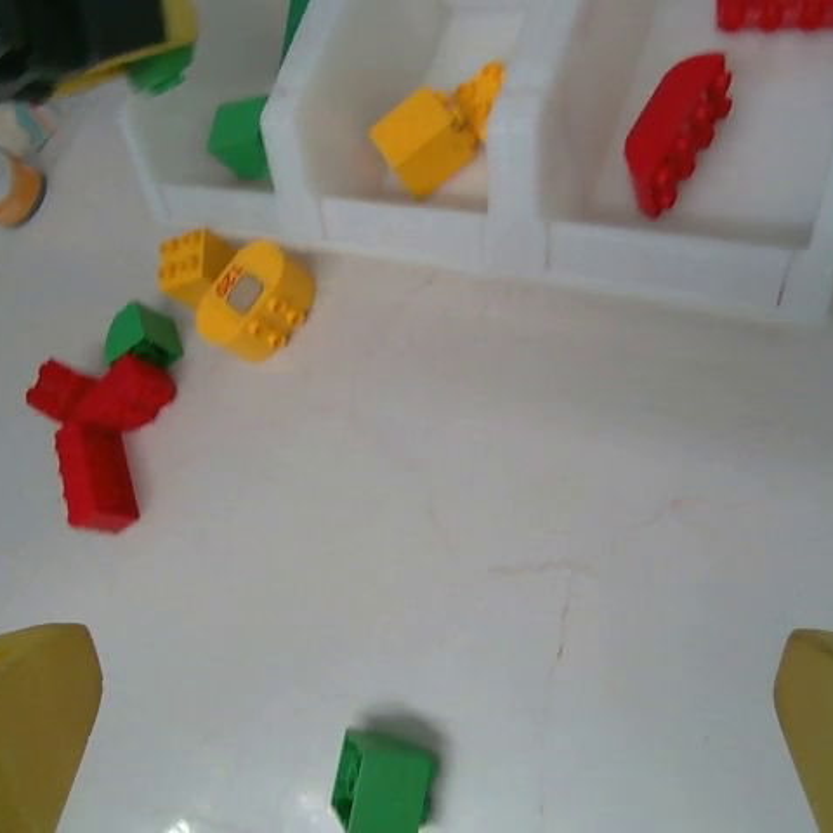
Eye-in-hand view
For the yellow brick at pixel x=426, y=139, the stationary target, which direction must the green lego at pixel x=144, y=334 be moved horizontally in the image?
Right.

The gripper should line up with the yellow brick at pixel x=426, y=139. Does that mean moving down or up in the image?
Up.

